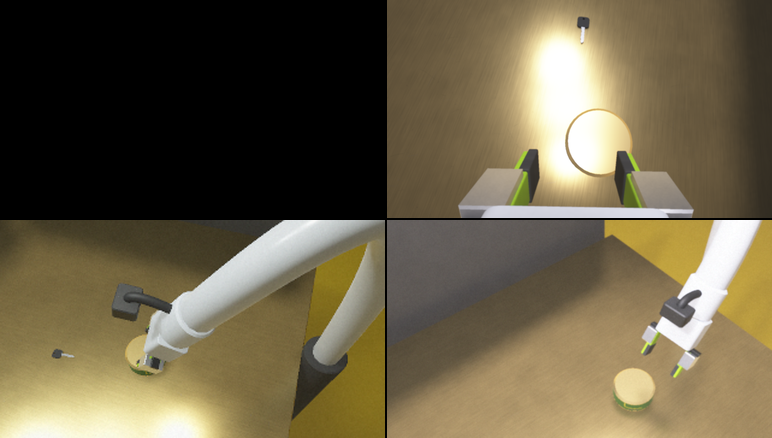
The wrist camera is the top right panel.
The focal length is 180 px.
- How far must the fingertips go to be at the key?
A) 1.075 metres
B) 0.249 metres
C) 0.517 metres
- B) 0.249 metres
